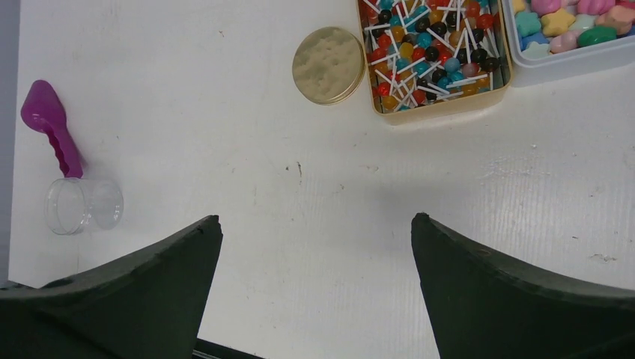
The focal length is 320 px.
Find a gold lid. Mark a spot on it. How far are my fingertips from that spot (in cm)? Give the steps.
Where the fingertips would meet: at (315, 221), depth ~ 14.9 cm
Gold lid: at (329, 57), depth ~ 35.0 cm
Forward = object depth - fingertip depth = 35.0 - 14.9 = 20.1 cm
Right of the fingertips ~ 1.4 cm
Down from the fingertips ~ -15.3 cm
Distance = sqrt(forward**2 + right**2 + down**2) = sqrt(20.1**2 + 1.4**2 + (-15.3)**2) = 25.3 cm
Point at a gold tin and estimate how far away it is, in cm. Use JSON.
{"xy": [484, 100], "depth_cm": 27.5}
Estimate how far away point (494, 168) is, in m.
0.297
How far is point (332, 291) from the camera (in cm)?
35.6
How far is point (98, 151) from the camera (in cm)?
51.5
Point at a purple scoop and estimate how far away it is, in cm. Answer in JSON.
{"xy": [43, 112], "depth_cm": 52.5}
